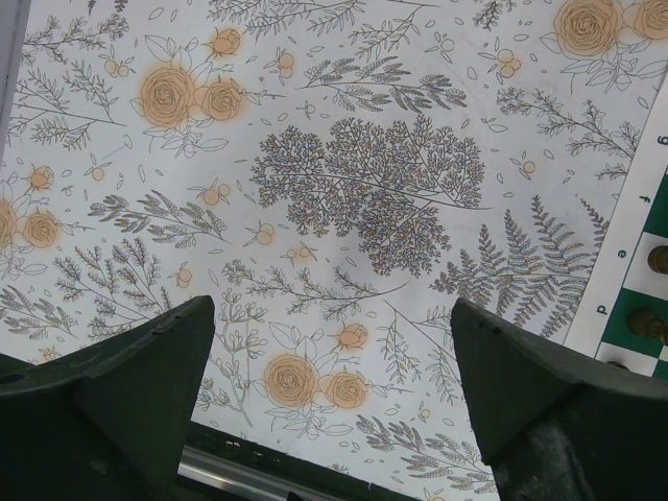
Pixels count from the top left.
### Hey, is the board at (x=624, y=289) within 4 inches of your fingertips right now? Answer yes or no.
No

